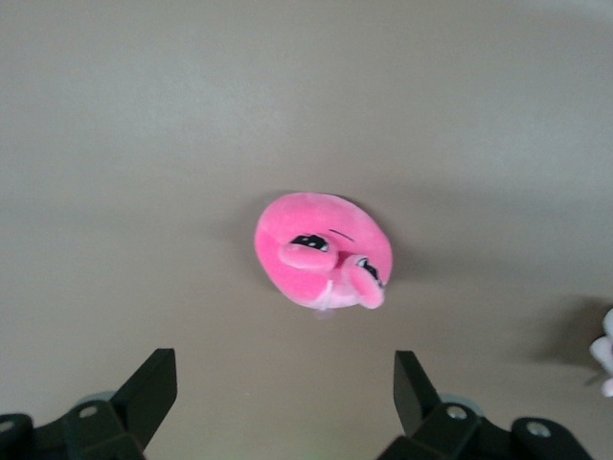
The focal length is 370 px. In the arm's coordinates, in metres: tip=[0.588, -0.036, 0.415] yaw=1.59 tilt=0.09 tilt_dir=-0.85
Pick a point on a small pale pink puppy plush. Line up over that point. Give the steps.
Small pale pink puppy plush: pixel (322, 249)
Spot straight below the gripper: (315, 262)
Gap right in the image ≈ 0.007 m
Gap up in the image ≈ 0.011 m
Image right, in the arm's axes = (cos(yaw), sin(yaw)) = (cos(1.59), sin(1.59)) = (-0.019, 1.000)
Image up, in the arm's axes = (-sin(yaw), cos(yaw)) = (-1.000, -0.019)
Move = gap right * image right + gap up * image up = 0.007 * (-0.019, 1.000) + 0.011 * (-1.000, -0.019) = (-0.011, 0.007) m
New position = tip + move = (0.588, -0.036) + (-0.011, 0.007) = (0.577, -0.029) m
Length of the move = sqrt((-0.011)^2 + 0.007^2) = 0.013 m
Lined up before the move (within 0.02 m)? 0.013 < 0.02, so yes
